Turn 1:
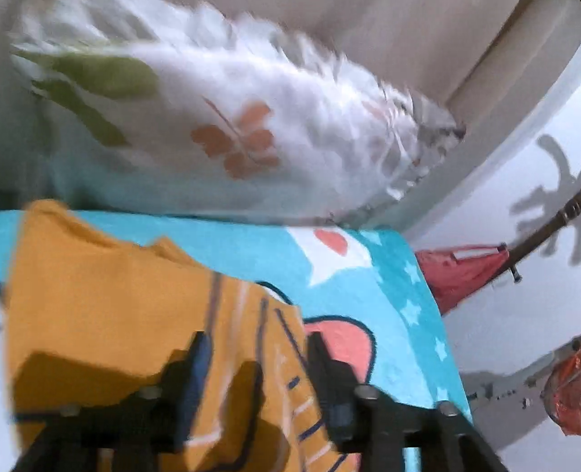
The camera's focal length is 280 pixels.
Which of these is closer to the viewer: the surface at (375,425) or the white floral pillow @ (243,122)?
the surface at (375,425)
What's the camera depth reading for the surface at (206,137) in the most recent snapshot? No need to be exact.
approximately 19 cm
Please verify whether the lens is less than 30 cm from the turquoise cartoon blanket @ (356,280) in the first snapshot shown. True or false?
false
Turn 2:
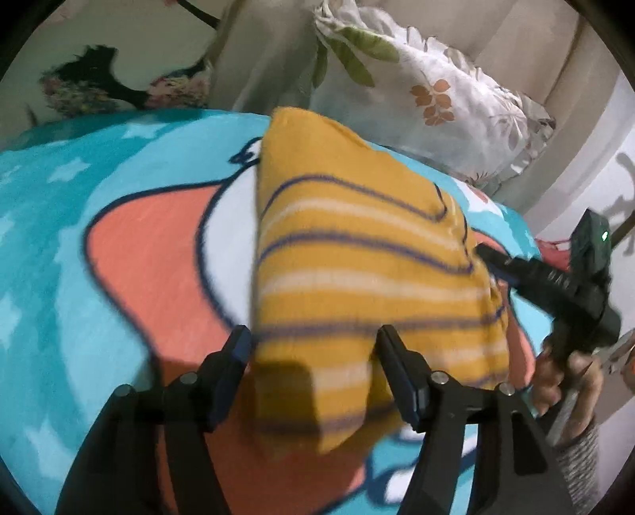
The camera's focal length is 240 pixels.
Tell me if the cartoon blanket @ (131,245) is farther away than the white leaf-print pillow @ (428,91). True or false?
false
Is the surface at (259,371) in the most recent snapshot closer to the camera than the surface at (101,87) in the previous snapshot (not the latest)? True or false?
true
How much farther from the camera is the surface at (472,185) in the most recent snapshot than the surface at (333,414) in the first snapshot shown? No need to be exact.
34 cm
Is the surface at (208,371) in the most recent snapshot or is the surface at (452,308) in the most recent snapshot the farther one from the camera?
the surface at (452,308) in the most recent snapshot
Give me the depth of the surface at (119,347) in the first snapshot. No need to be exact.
approximately 14 cm
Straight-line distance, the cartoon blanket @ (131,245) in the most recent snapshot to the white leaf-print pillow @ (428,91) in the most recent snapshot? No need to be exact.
approximately 37 cm
